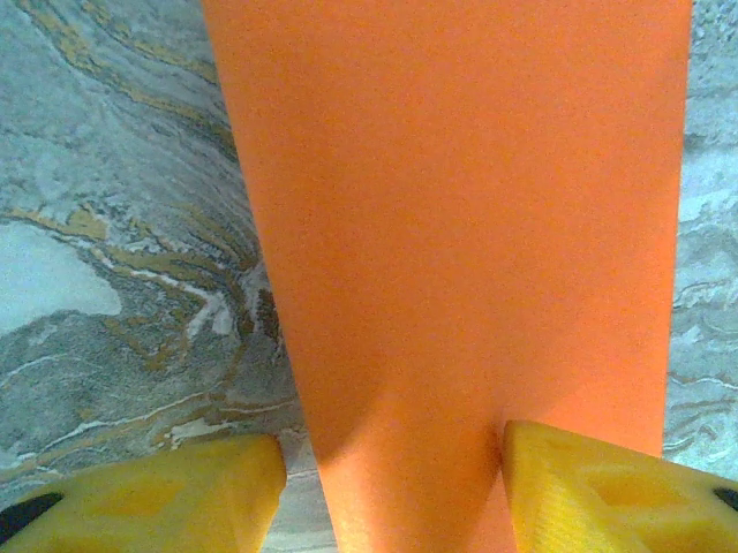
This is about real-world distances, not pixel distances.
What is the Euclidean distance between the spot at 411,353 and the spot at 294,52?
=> around 2.2 in
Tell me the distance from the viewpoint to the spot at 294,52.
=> around 2.7 in
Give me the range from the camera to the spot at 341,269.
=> around 3.1 in
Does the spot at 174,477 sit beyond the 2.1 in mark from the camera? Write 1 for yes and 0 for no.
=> 1
